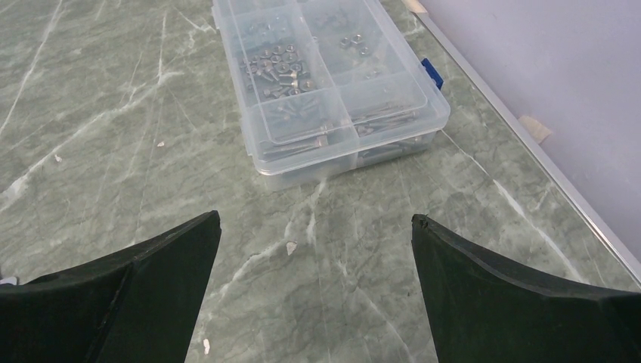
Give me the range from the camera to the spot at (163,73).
roughly 29.4 centimeters
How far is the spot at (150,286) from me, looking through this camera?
roughly 9.2 centimeters
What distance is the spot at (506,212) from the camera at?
roughly 23.0 centimeters
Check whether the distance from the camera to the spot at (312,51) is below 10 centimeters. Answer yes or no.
no
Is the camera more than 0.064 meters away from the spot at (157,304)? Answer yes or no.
yes
